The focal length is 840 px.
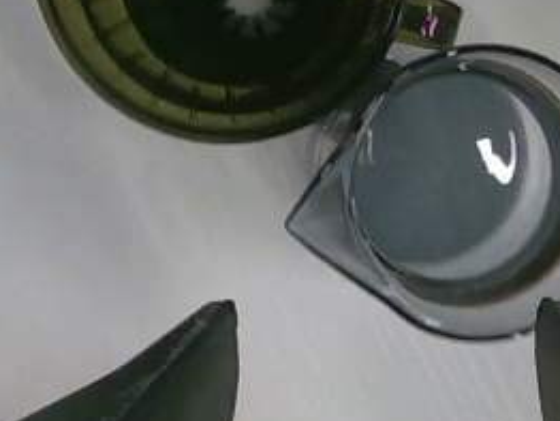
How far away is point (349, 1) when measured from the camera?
10.36 inches

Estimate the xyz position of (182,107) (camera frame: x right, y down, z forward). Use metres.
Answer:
(-0.028, -0.030, 0.255)

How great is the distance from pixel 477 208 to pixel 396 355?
0.068m

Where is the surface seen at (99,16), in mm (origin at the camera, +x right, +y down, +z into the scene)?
(-53, -58, 257)

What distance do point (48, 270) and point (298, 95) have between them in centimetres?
13.7

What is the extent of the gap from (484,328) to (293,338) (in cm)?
13.9

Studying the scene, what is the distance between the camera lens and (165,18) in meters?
0.288

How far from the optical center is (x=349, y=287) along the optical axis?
33.1cm

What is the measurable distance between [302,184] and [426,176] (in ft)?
0.159

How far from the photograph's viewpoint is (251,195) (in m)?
0.328

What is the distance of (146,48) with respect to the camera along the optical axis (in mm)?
270

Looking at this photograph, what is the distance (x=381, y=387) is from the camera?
33.4 centimetres

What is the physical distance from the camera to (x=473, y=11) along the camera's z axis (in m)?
0.314

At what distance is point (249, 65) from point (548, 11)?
117 mm

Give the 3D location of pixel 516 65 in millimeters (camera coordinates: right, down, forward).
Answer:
(58, -36, 200)

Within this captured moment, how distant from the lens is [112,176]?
33.0 cm

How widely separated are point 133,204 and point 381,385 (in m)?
0.121

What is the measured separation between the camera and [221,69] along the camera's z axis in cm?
28.7
